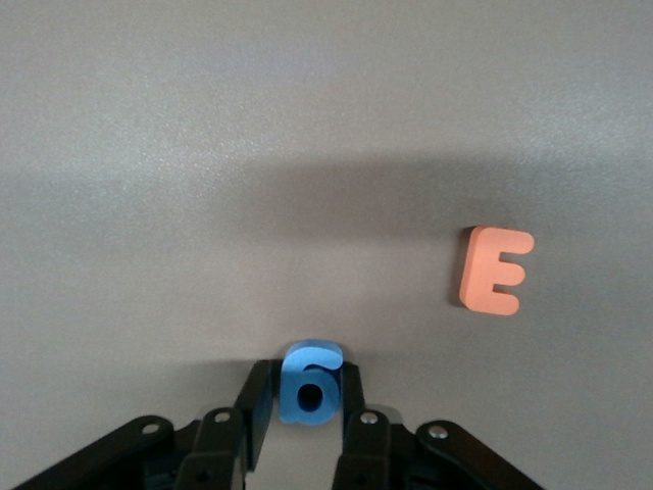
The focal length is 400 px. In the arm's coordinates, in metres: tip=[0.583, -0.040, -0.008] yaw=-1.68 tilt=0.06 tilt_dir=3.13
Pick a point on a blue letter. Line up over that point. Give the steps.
Blue letter: at (309, 380)
Where the gripper would land: (304, 398)
Gap right in the picture ≈ 0.003 m
Gap up in the picture ≈ 0.014 m
Picture right, in the arm's axes = (cos(yaw), sin(yaw)) = (cos(-1.68), sin(-1.68)) = (-0.109, -0.994)
Picture up, in the arm's axes = (-sin(yaw), cos(yaw)) = (0.994, -0.109)
Move = gap right · picture right + gap up · picture up = 0.003 · (-0.109, -0.994) + 0.014 · (0.994, -0.109) = (0.014, -0.005) m
New position = tip + move = (0.583, -0.040) + (0.014, -0.005) = (0.597, -0.045) m
Distance to move = √(0.014² + (-0.005)²) = 0.015 m
Lined up already (within 0.02 m)? 0.015 < 0.02, so yes
